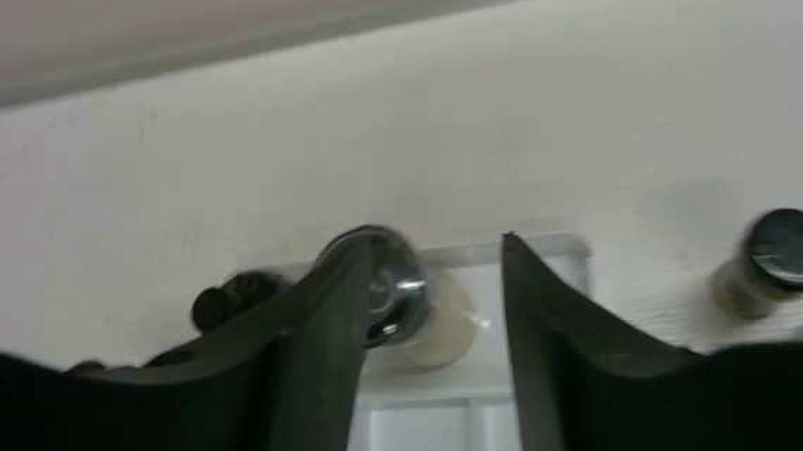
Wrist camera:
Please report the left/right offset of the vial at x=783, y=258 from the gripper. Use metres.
From here, 0.160 metres to the right.
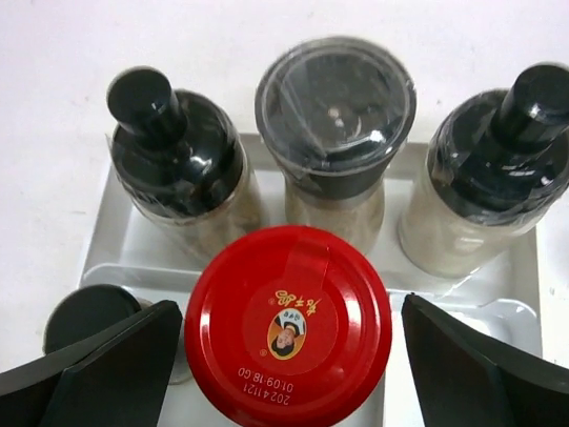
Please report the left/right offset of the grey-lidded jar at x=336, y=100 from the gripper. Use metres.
From here, 0.018 metres to the right.
